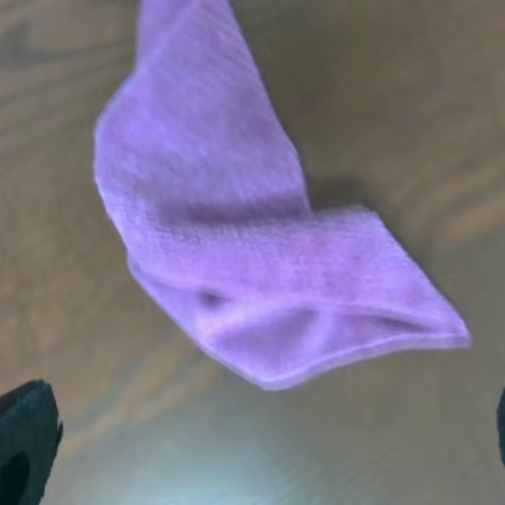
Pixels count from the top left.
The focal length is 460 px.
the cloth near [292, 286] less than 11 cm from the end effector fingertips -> nope
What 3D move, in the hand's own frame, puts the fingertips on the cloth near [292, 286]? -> 1.1 cm to the right / 5.7 cm down / 15.9 cm forward
